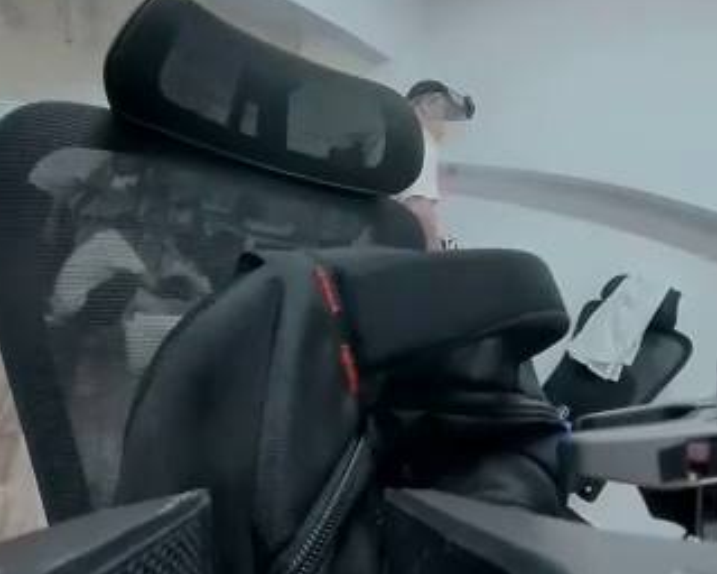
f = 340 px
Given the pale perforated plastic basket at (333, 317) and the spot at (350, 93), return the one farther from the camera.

No pale perforated plastic basket in this image

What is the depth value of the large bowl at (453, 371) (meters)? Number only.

Large bowl not found

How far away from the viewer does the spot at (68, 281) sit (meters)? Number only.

0.204

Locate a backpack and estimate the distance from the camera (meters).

(332, 384), 0.124 m

